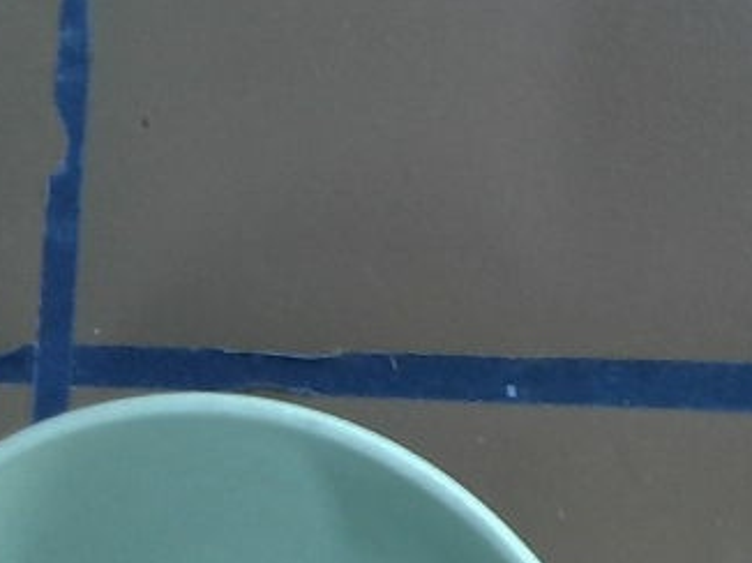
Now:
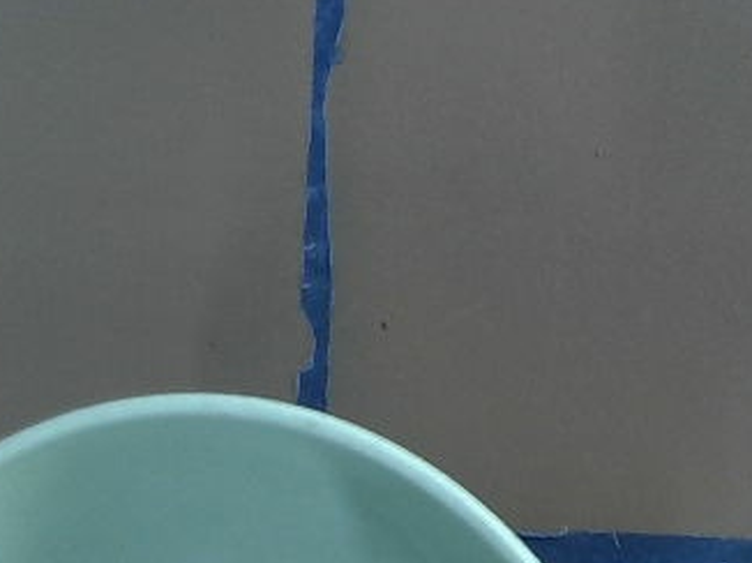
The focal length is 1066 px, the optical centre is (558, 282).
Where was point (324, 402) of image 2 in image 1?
[76, 209]
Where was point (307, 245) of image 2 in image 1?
[63, 32]
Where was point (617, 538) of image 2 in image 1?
[394, 360]
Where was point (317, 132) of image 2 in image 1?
out of view
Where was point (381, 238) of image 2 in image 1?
[146, 23]
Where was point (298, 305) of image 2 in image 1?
[50, 101]
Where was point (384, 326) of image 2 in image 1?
[145, 123]
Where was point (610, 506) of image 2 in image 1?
[388, 324]
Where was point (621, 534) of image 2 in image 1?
[400, 354]
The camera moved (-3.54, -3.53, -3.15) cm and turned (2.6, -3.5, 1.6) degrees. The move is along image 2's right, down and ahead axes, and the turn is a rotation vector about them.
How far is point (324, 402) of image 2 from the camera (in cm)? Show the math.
Same point in image 1: (76, 209)
Lens distortion: small
Without the rotation = (76, 209) rotated by (-2.6, 3.5, -1.6) degrees = (152, 271)
Disparity in x = 152 - 324 = -172 px
Pixels from centre = 152 - 558 = -406 px
Depth = (focal length * move right - pixels from centre * move ahead) / disparity = (1066 * (-3.54) - (-406) * (-3.15)) / (-172) = (-3773.64 - 1278.9) / (-172) = -5052.54 / (-172) = 29.4 cm
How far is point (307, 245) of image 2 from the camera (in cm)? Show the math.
Same point in image 1: (63, 32)
Lens distortion: small
Without the rotation = (63, 32) rotated by (-2.6, 3.5, -1.6) degrees = (138, 101)
Disparity in x = 138 - 307 = -169 px
Pixels from centre = 138 - 558 = -420 px
Depth = (focal length * move right - pixels from centre * move ahead) / disparity = (1066 * (-3.54) - (-420) * (-3.15)) / (-169) = (-3773.64 - 1323) / (-169) = -5096.64 / (-169) = 30.2 cm
